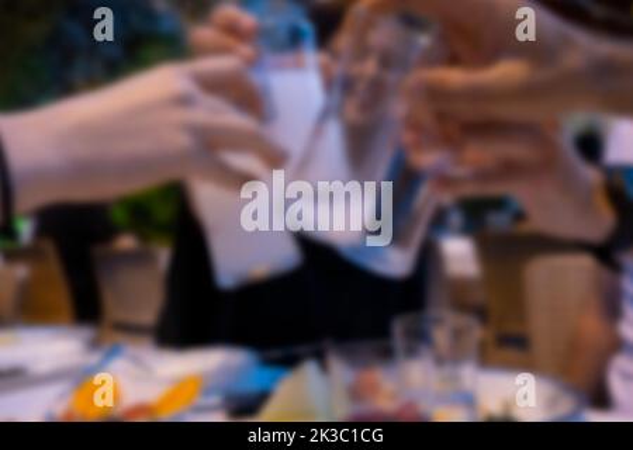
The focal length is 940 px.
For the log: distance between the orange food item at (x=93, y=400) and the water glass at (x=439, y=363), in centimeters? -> About 31 centimeters.
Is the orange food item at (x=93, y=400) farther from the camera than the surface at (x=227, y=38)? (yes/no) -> No.
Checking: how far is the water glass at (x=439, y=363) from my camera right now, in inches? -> About 34 inches.
